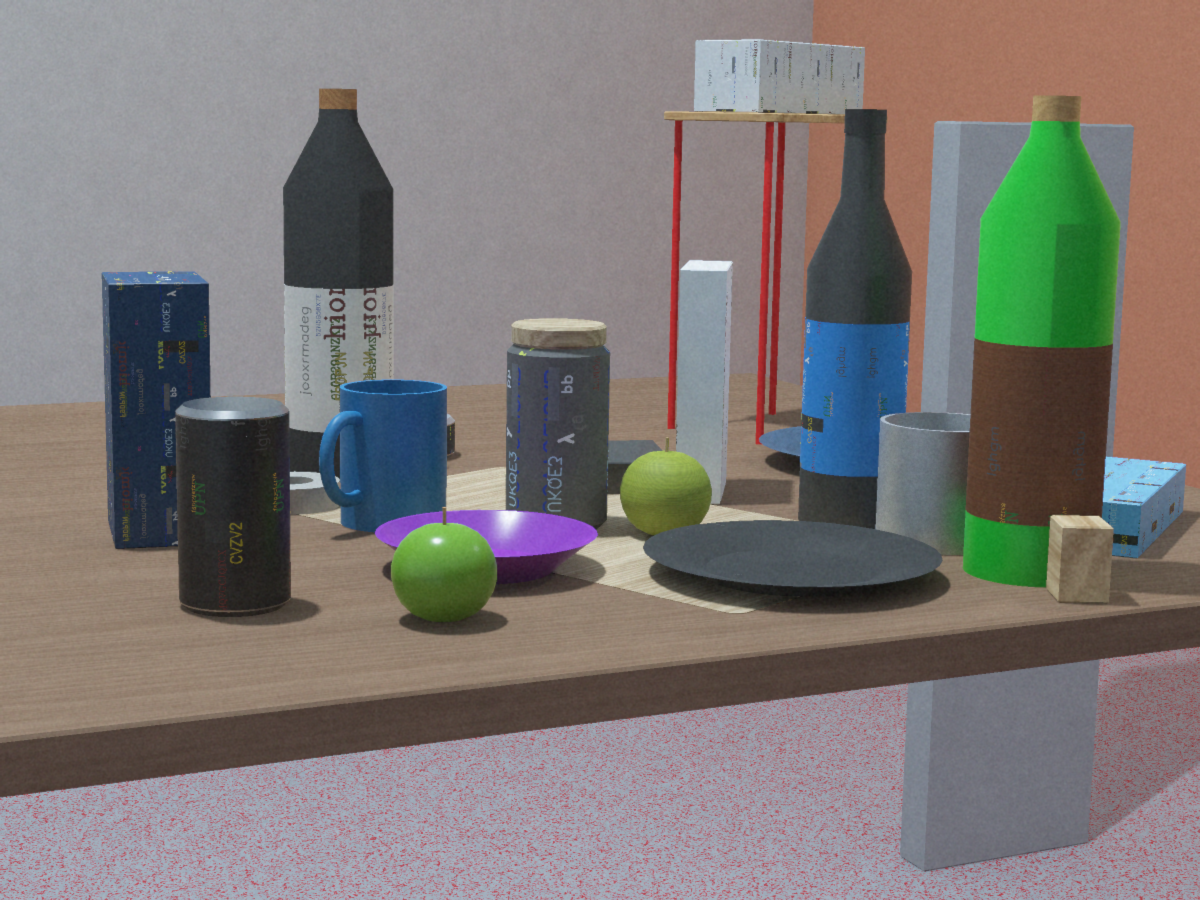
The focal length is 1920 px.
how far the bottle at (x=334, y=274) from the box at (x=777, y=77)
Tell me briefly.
The distance separating the bottle at (x=334, y=274) and the box at (x=777, y=77) is roughly 0.47 m.

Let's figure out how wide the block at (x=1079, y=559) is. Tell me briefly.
Edge to edge, the block at (x=1079, y=559) spans 0.04 m.

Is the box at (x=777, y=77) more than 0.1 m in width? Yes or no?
No

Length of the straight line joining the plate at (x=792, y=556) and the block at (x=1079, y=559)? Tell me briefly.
From the plate at (x=792, y=556) to the block at (x=1079, y=559) it is 0.19 m.

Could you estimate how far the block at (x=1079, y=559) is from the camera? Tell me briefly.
The z-distance from the camera to the block at (x=1079, y=559) is 1.19 m.

